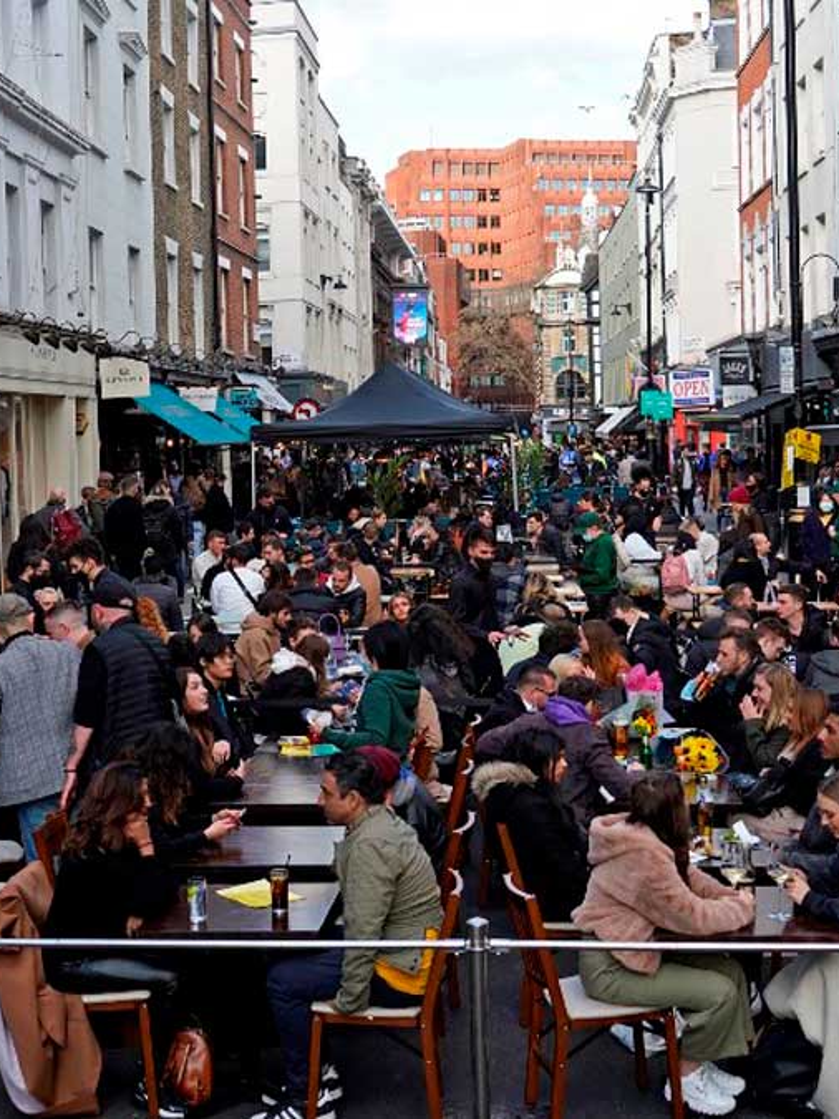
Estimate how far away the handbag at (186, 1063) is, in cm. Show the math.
Edge pixels: (188, 1027), (188, 1109)
True span ≈ 32.3 cm
Apparent span = 1109 - 1027 = 82 px
Focal length ≈ 1830 px
Distance = focal length × true span / apparent span = 1830 × 32.3 / 82 = 720.8 cm
